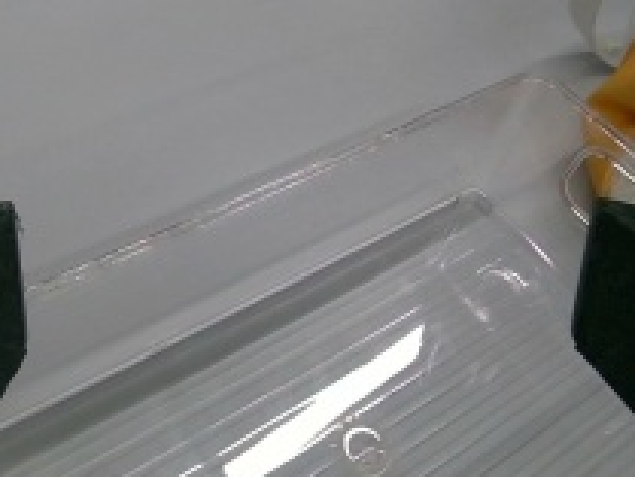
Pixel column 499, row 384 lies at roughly 0.28 m from the camera.
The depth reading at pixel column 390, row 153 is 0.34 m.
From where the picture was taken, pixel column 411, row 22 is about 0.40 m away.
